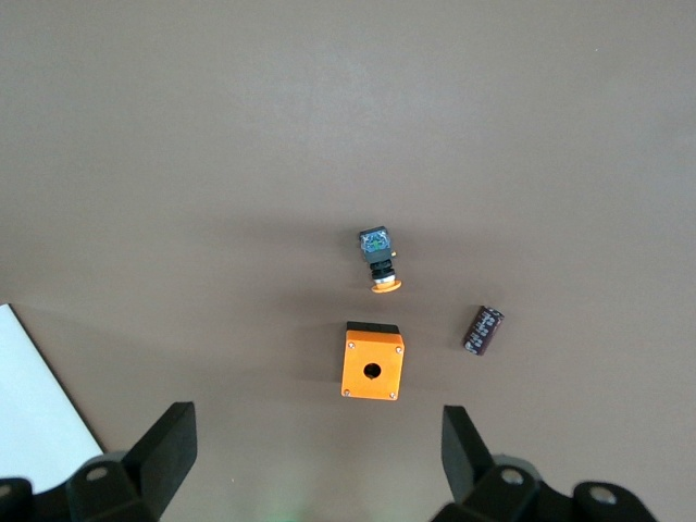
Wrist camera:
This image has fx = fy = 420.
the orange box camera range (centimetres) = 52.0
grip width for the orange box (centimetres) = 7.0
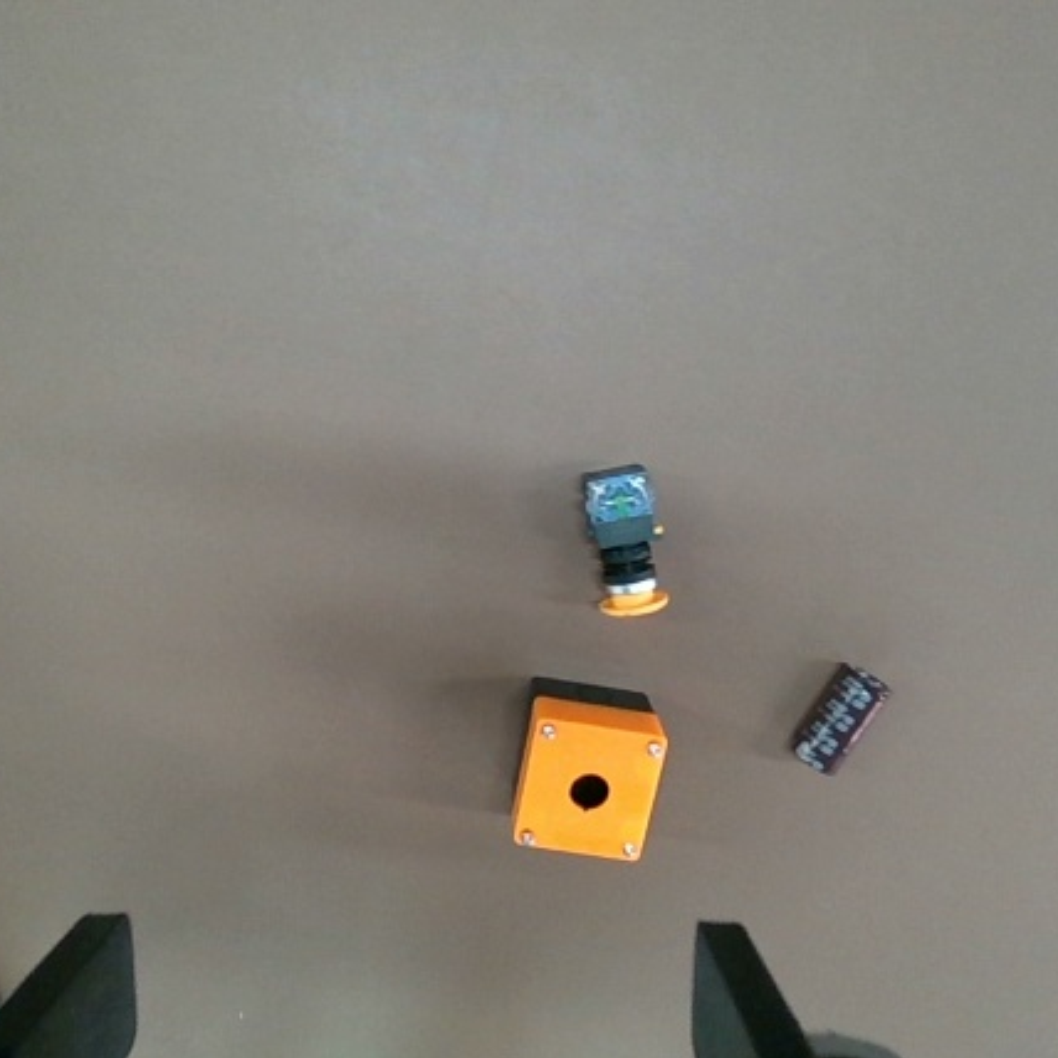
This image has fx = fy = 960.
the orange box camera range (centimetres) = 51.6
